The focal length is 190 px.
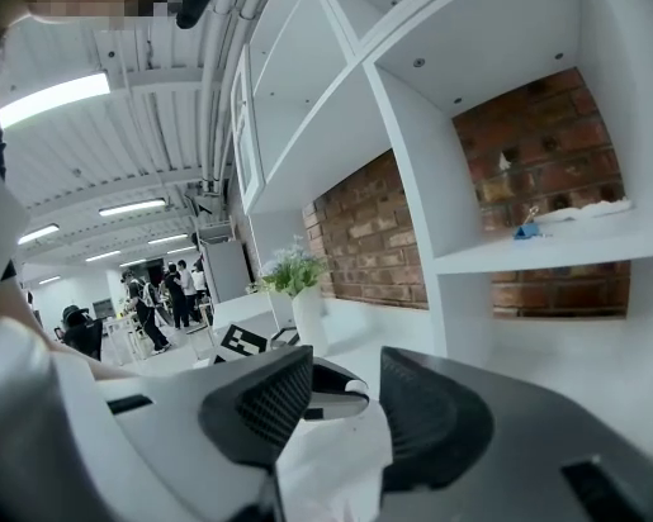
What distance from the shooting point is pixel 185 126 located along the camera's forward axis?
1.717 meters

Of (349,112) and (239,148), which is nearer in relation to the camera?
(349,112)

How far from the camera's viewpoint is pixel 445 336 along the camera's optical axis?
16.8 cm

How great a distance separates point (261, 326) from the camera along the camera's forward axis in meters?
1.229

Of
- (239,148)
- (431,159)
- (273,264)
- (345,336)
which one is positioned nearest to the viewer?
(431,159)

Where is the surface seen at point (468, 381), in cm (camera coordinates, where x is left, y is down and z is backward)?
(-5.6, 5.0, -5.7)

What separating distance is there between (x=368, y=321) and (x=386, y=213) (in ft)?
1.176

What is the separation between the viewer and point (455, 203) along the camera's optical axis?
7.91 inches

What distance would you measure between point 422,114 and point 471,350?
1.047 ft

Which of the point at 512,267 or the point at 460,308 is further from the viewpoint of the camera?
the point at 460,308

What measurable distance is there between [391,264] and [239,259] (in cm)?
249.0

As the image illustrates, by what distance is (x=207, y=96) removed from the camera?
3.660 ft

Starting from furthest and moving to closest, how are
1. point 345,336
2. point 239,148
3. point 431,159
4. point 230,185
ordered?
point 230,185 > point 239,148 > point 345,336 > point 431,159

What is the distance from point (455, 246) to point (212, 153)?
9.079 ft

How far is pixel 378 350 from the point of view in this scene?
1.522 ft

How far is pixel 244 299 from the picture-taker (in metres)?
1.980

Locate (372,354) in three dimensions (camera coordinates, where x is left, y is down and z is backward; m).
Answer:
(-0.114, 0.242, -0.458)

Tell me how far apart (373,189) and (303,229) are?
38.8 centimetres

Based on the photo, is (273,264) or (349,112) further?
(273,264)

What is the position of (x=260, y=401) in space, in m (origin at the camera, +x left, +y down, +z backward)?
(0.028, 0.057, -0.067)

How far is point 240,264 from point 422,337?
8.625 ft

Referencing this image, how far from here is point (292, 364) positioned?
0.301 ft

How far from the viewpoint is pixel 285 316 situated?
2.569ft
